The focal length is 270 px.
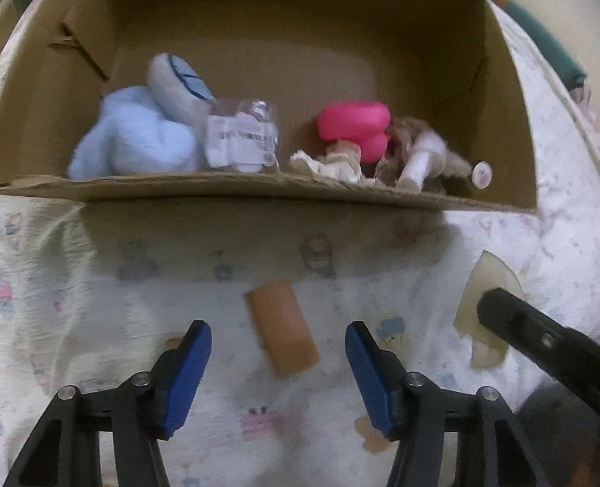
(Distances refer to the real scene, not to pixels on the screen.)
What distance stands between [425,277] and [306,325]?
8.7 cm

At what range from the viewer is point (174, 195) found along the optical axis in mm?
136

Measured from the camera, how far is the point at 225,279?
14.8 cm

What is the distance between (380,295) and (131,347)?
0.498 feet

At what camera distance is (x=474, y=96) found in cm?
15.8

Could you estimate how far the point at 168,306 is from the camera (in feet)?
0.444

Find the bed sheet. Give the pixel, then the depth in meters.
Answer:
[59,306], 0.111 meters

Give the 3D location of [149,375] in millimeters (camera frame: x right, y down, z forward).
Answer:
(-48, 43, 71)

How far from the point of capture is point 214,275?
14.7 centimetres

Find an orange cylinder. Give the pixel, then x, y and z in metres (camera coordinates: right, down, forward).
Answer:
(282, 328), at (-0.009, 0.046, 0.143)

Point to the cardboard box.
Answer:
(237, 191)

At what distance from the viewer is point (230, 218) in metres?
0.156

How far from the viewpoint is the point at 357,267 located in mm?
168

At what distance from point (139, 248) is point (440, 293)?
0.193 metres

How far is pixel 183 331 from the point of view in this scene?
134mm

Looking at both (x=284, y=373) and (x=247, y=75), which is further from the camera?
(x=247, y=75)

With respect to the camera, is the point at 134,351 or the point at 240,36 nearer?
the point at 134,351

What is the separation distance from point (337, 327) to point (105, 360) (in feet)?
0.453

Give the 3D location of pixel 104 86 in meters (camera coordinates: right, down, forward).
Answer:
(-0.140, -0.119, 0.138)
